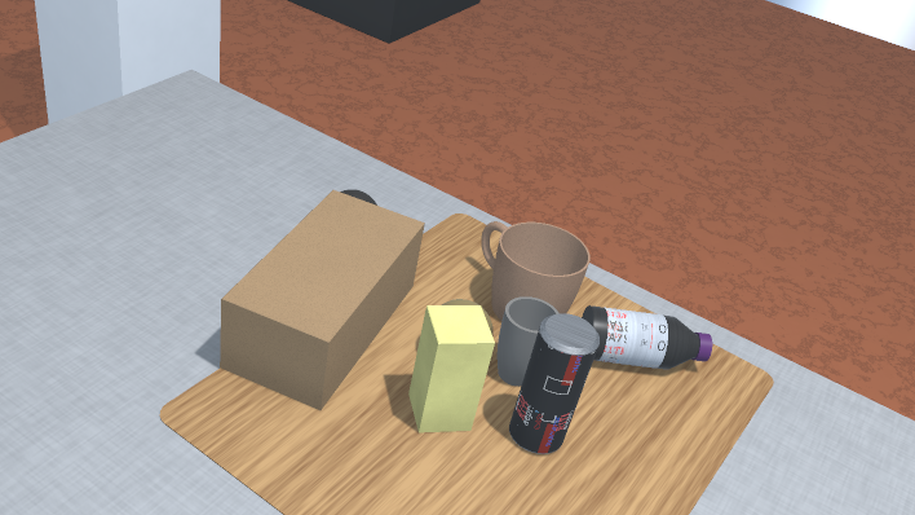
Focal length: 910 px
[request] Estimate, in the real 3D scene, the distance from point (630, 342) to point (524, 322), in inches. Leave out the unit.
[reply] 4.4
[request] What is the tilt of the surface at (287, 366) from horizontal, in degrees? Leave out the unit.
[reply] 90
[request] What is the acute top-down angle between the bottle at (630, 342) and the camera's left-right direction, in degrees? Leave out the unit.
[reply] 1
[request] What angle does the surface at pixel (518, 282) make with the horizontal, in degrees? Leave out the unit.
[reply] 88
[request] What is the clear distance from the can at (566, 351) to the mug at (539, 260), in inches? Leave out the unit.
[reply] 4.6
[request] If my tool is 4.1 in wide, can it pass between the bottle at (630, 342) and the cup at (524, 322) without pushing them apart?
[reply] no
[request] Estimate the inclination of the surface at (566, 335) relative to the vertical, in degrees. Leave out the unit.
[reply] 90
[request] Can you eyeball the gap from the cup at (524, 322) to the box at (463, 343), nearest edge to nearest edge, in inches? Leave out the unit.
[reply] 1.7
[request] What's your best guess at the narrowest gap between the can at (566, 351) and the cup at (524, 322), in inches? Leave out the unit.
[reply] 1.2
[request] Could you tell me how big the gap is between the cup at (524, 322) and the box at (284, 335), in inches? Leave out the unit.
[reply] 4.7
